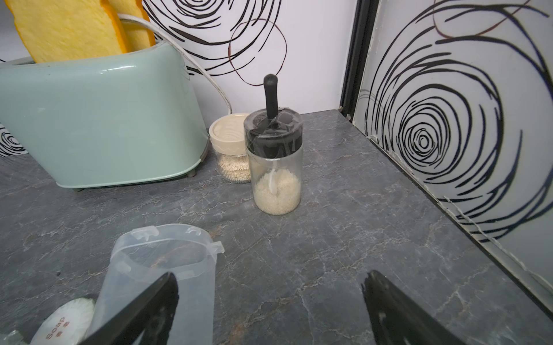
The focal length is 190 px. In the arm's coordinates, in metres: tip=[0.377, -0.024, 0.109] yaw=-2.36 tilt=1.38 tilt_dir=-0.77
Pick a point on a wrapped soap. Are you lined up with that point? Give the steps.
Wrapped soap: pixel (63, 322)
Going straight down, the gripper lands at: (279, 344)
Gap right in the image: about -0.185 m
Gap up in the image: about 0.011 m
Image right, in the arm's axes = (cos(yaw), sin(yaw)) = (cos(-2.36), sin(-2.36)) = (-0.710, -0.704)
Image up, in the arm's axes = (-sin(yaw), cos(yaw)) = (0.704, -0.710)
Move = gap right * image right + gap up * image up = -0.185 * (-0.710, -0.704) + 0.011 * (0.704, -0.710) = (0.139, 0.122) m
Target = tip + move = (0.377, -0.024) + (0.139, 0.122) = (0.516, 0.098) m
Distance to move = sqrt(0.139^2 + 0.122^2) = 0.185 m
Lined up (within 0.02 m)? 0.185 >= 0.02, so no
